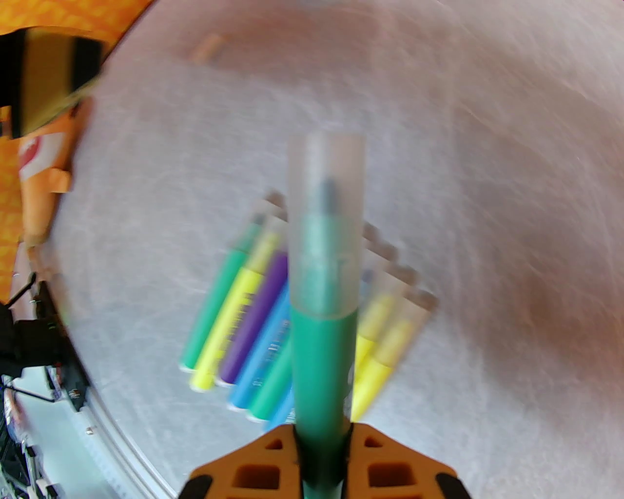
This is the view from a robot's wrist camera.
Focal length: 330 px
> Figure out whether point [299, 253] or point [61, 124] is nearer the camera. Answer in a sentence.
Point [299, 253] is closer to the camera.
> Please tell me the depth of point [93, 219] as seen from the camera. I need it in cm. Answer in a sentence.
The camera is 29.5 cm from point [93, 219].
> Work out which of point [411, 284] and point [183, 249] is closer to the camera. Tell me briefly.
Should be point [411, 284].
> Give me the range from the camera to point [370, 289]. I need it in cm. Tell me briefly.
Close to 18.1 cm.
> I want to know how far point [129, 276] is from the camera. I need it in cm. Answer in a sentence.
Point [129, 276] sits about 25.9 cm away.
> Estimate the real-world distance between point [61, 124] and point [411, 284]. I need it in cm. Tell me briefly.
Just about 47.3 cm.
